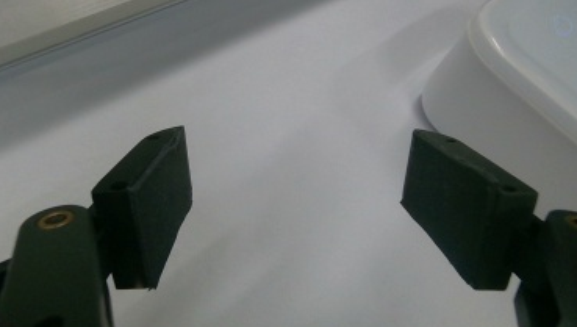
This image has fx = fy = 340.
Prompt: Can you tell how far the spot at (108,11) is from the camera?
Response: 19.2 centimeters.

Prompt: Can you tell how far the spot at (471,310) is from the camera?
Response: 16.1 centimeters.

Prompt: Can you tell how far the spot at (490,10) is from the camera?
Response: 15.7 centimeters.

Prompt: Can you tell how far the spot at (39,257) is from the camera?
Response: 5.9 centimeters.

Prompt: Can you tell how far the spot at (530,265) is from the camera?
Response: 7.2 centimeters.

